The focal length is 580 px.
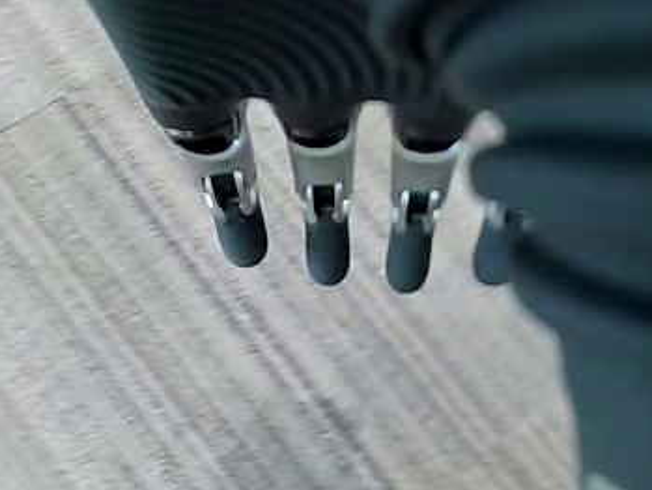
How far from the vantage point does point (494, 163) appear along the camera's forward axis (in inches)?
2.58

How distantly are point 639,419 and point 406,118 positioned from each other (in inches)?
2.76

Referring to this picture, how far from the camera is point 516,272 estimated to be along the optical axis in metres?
0.062

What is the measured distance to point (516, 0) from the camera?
2.25 inches

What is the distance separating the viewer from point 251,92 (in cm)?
10.0

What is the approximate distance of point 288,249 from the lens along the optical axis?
0.476 metres

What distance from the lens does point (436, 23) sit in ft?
0.212

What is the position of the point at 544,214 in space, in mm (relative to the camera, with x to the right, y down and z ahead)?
(22, -3, 59)

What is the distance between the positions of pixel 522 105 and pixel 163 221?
0.450m

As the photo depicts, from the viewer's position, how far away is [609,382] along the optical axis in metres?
0.057

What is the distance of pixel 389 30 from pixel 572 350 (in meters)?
0.040

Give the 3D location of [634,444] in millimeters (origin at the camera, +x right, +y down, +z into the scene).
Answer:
(33, 21, 56)

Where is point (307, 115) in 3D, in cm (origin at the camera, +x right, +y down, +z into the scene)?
(-0.3, -2.1, 10.5)

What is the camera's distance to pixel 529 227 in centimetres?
6.2

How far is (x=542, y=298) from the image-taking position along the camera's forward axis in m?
0.059

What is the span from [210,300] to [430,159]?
0.354 metres

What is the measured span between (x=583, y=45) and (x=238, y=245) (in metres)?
0.157

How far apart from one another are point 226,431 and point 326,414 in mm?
74
